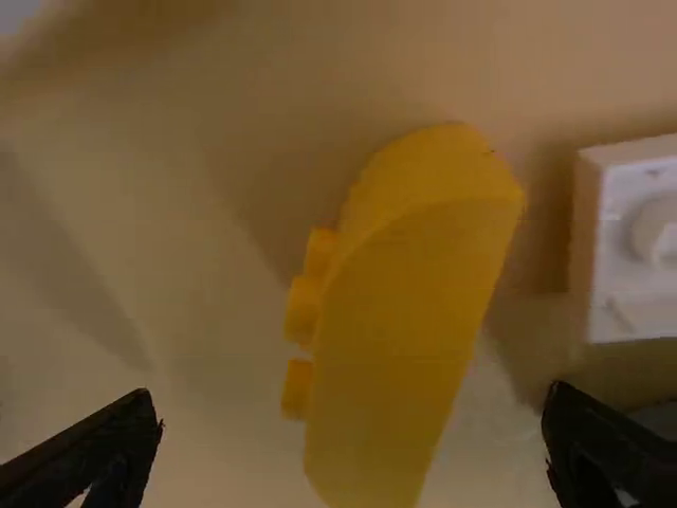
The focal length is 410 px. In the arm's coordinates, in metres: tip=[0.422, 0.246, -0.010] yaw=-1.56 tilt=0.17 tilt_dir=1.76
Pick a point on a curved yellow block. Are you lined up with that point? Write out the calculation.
Curved yellow block: at (407, 327)
Spot straight below the gripper: (349, 407)
Gap right in the picture ~ 0.011 m
Gap up in the picture ~ 0.043 m
Picture right, in the arm's axes = (cos(yaw), sin(yaw)) = (cos(-1.56), sin(-1.56)) = (0.011, -1.000)
Picture up, in the arm's axes = (-sin(yaw), cos(yaw)) = (1.000, 0.011)
Move = gap right * picture right + gap up * picture up = 0.011 * (0.011, -1.000) + 0.043 * (1.000, 0.011) = (0.043, -0.011) m
Target = tip + move = (0.422, 0.246) + (0.043, -0.011) = (0.465, 0.235) m
Length of the move = sqrt(0.043**2 + (-0.011)**2) = 0.044 m
Lined up (within 0.02 m)? 0.044 >= 0.02, so no
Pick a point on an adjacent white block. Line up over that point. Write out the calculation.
Adjacent white block: at (635, 248)
Spot straight below the gripper: (349, 407)
Gap right in the picture ~ 0.047 m
Gap up in the picture ~ 0.047 m
Picture right, in the arm's axes = (cos(yaw), sin(yaw)) = (cos(-1.56), sin(-1.56)) = (0.011, -1.000)
Picture up, in the arm's axes = (-sin(yaw), cos(yaw)) = (1.000, 0.011)
Move = gap right * picture right + gap up * picture up = 0.047 * (0.011, -1.000) + 0.047 * (1.000, 0.011) = (0.048, -0.046) m
Target = tip + move = (0.422, 0.246) + (0.048, -0.046) = (0.470, 0.200) m
Length of the move = sqrt(0.048**2 + (-0.046)**2) = 0.066 m
Lined up before moving (within 0.02 m)? 0.066 >= 0.02, so no
